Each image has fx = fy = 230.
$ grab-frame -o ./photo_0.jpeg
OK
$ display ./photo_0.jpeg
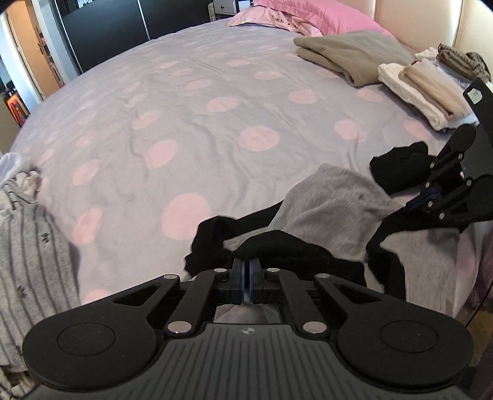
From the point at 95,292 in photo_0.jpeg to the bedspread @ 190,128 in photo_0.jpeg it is 32.7 cm.
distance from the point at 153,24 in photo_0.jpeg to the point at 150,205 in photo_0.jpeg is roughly 216.3 cm
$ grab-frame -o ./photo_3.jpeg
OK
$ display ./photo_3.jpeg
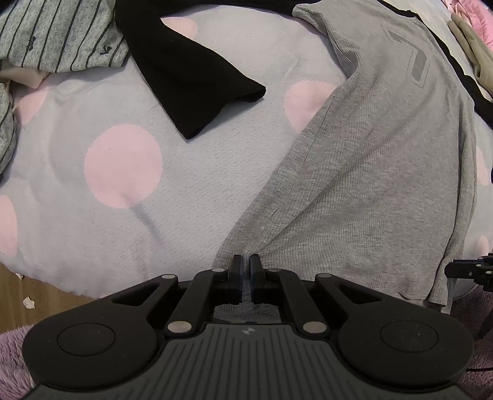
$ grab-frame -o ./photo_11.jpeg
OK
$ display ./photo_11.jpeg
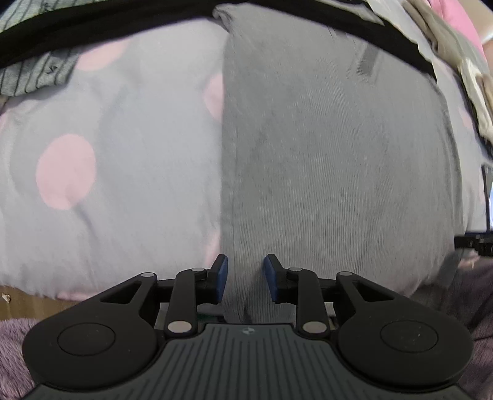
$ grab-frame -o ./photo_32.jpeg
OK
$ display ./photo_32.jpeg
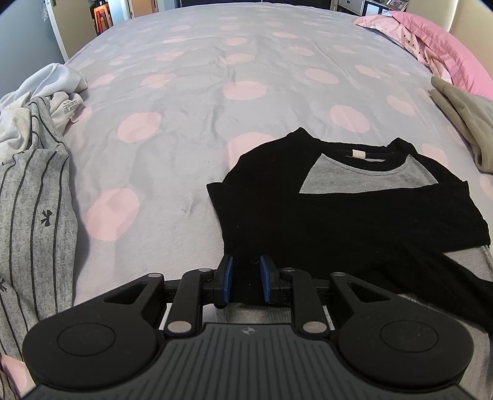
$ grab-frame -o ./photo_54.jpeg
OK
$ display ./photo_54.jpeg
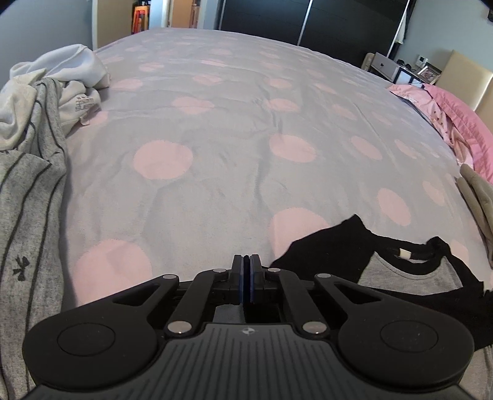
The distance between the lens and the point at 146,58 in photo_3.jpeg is 17.2 cm.
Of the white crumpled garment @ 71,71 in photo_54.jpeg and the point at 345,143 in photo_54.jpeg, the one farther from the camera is the point at 345,143 in photo_54.jpeg.
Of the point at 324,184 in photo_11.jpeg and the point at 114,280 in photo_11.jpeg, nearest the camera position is the point at 114,280 in photo_11.jpeg.
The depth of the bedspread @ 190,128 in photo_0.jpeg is 41.3 cm.
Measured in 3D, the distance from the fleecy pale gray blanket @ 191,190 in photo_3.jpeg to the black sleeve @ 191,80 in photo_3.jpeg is 9.6 cm.
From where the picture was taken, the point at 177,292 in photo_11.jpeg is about 8.0 cm away.
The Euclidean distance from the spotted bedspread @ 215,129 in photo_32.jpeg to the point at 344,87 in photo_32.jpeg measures 28.4 cm.
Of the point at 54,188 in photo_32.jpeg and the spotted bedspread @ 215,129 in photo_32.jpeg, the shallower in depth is the point at 54,188 in photo_32.jpeg.
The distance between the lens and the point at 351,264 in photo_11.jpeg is 19.1 cm.
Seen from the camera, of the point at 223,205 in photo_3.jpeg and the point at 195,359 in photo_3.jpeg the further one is the point at 223,205 in photo_3.jpeg.
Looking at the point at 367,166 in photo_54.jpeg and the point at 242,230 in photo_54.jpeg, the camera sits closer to the point at 242,230 in photo_54.jpeg.
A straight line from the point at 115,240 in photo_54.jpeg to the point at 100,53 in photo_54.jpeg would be 78.6 cm long.
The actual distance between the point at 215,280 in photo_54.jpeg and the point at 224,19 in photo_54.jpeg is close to 227.7 cm.
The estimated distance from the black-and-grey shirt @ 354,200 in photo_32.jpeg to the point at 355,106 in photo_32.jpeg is 22.3 cm.
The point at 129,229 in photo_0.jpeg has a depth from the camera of 29.3 cm.
